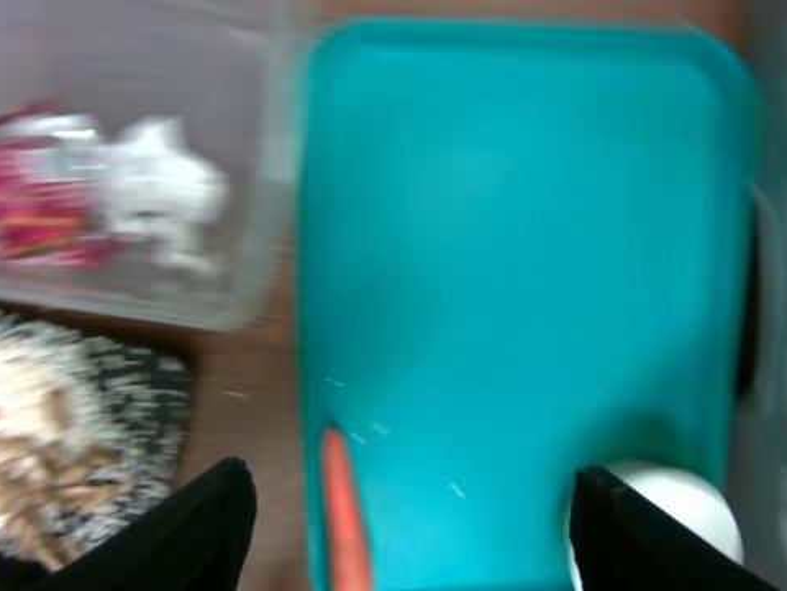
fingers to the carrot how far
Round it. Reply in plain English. 30 cm.
